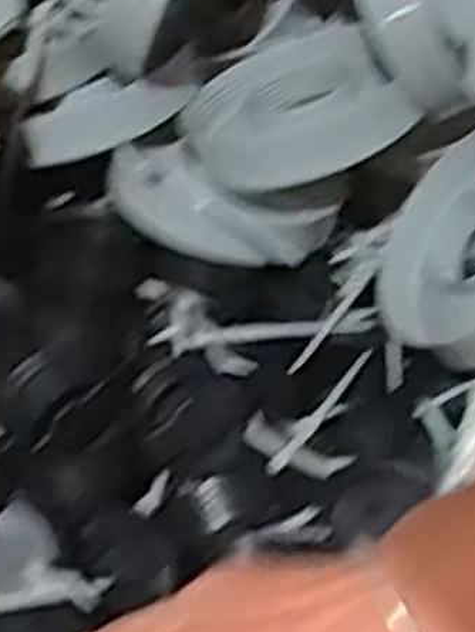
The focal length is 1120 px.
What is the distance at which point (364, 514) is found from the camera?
639mm

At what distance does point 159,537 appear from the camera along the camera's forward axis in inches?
25.73

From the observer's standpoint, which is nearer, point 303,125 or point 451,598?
point 451,598

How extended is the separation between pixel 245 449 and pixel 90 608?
143 mm

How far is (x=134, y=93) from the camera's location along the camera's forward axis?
2.349ft

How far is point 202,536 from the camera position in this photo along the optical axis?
2.097 ft

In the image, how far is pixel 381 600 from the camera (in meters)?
0.294

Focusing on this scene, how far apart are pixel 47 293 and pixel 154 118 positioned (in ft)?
0.437

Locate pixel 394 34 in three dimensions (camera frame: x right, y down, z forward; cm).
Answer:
(9.2, -16.6, 64.6)

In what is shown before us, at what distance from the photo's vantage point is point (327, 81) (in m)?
0.709

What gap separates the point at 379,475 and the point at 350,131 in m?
0.207

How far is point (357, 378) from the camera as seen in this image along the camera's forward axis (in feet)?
2.388

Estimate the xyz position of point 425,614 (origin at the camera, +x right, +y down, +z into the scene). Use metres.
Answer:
(0.048, 0.075, 0.288)

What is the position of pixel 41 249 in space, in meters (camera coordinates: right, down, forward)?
(-0.119, -0.041, 0.687)

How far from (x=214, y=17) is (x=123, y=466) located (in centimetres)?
34.9

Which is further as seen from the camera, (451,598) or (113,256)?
(113,256)

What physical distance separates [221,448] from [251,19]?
1.065 feet

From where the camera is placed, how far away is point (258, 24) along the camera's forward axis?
0.811 m

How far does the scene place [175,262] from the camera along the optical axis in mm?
703

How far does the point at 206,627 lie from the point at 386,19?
43.4 centimetres

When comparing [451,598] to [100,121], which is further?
[100,121]
